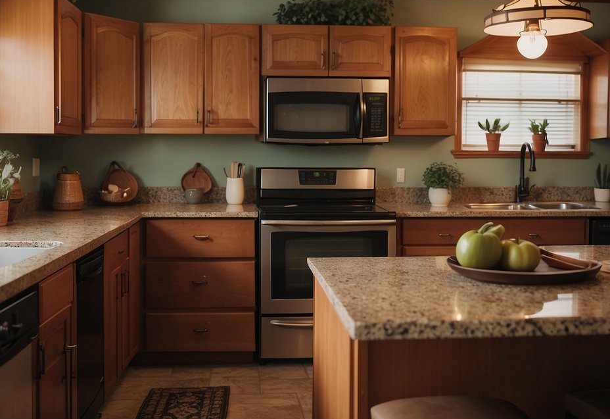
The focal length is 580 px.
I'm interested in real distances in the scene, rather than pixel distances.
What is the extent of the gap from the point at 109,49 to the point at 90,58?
0.41 feet

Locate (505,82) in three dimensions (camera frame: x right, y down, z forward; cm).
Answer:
(140, -89, 410)

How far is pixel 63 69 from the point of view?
3.03 metres

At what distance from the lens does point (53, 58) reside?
2.94 meters

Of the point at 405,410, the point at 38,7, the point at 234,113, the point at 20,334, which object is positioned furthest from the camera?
the point at 234,113

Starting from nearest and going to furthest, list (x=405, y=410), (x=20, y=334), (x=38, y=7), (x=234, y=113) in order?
1. (x=405, y=410)
2. (x=20, y=334)
3. (x=38, y=7)
4. (x=234, y=113)

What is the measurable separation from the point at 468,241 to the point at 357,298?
15.3 inches

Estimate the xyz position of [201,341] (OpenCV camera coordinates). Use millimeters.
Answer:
(-593, 755, 3310)

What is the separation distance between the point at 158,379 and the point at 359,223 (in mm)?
1392

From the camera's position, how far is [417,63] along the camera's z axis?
3655 millimetres

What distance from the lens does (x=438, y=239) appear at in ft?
11.4

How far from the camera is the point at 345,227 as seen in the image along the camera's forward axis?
3.30 meters

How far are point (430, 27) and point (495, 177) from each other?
1.15 metres

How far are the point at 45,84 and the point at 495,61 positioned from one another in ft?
9.55

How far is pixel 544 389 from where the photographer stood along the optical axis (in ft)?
5.33

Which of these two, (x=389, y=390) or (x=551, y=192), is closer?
(x=389, y=390)

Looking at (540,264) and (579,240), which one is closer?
(540,264)

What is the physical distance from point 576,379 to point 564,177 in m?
2.86

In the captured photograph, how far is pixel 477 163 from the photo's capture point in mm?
4098

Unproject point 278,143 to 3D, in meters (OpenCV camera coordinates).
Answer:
(-0.17, -0.41, 3.62)

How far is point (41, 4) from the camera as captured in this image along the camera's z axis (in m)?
2.90

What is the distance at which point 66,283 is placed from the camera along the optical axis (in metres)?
2.04

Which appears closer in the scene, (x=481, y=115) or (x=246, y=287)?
(x=246, y=287)
